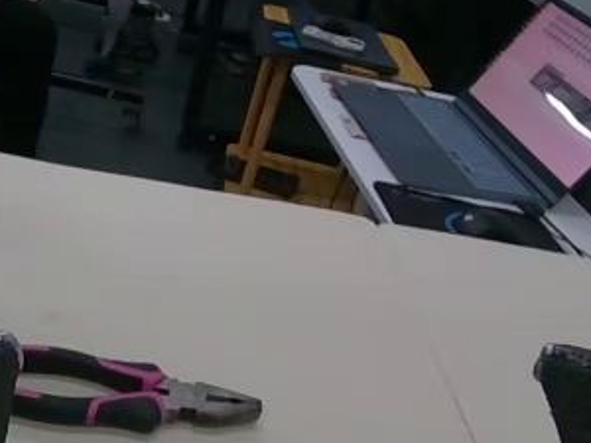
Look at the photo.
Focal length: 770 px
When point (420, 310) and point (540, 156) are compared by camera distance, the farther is point (540, 156).
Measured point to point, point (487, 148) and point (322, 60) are 0.538m apart.
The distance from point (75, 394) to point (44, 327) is 0.063m.
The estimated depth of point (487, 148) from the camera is 1.149m.
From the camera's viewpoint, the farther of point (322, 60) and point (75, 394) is point (322, 60).
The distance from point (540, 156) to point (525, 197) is 0.101m.
